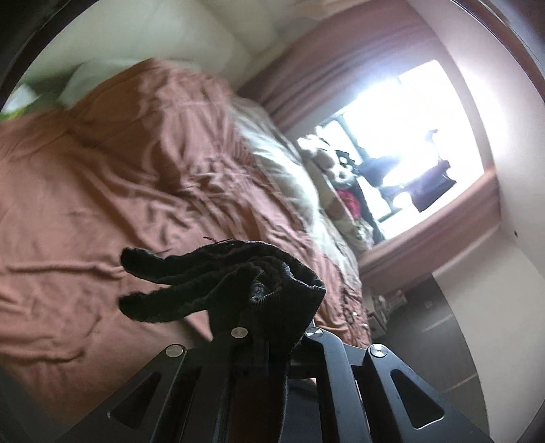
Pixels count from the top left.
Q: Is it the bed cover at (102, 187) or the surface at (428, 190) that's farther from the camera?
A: The surface at (428, 190).
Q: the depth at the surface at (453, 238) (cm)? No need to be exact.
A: Approx. 148 centimeters.
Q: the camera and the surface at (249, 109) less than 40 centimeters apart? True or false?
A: False.
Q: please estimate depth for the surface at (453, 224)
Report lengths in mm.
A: Approx. 1409 millimeters.
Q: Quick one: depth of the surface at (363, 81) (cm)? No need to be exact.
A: Approx. 107 centimeters.
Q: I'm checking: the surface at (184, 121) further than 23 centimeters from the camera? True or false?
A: True.
